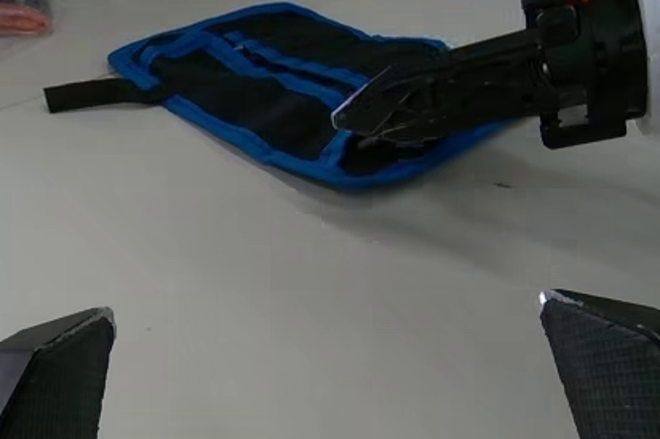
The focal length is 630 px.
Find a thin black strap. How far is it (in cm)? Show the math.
Position in the image: (95, 93)
Edge pixels: (46, 98), (165, 88)
Size in pixels = sqrt((165 - 46)^2 + (98 - 88)^2) = 119 px
Physical size: about 6.1 cm
Distance from the camera = focal length * physical size / size in pixels = 630 * 6.1 / 119 = 32.3 cm
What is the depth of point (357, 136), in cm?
28.5
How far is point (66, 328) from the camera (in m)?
0.085
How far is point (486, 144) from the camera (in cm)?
31.0
